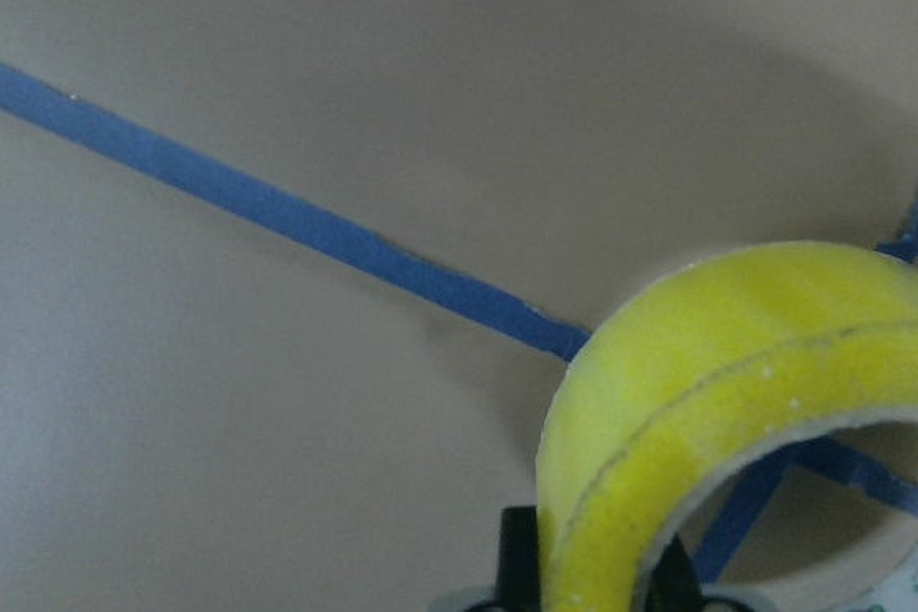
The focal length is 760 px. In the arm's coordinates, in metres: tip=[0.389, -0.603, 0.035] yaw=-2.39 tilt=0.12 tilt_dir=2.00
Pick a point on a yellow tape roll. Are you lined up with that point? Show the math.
Yellow tape roll: pixel (763, 348)
Spot straight below the gripper: (584, 553)
Error right in the image ≈ 0.028 m
Error up in the image ≈ 0.053 m
Image right, in the arm's axes = (cos(yaw), sin(yaw)) = (cos(-2.39), sin(-2.39)) = (-0.731, -0.683)
Image up, in the arm's axes = (-sin(yaw), cos(yaw)) = (0.683, -0.731)
Move = error right × image right + error up × image up = 0.028 × (-0.731, -0.683) + 0.053 × (0.683, -0.731) = (0.016, -0.058) m
Target = tip + move = (0.389, -0.603) + (0.016, -0.058) = (0.405, -0.661) m
Length of the move = √(0.016² + (-0.058)²) = 0.060 m
Lined up (within 0.02 m)? 0.060 ≥ 0.02, so no
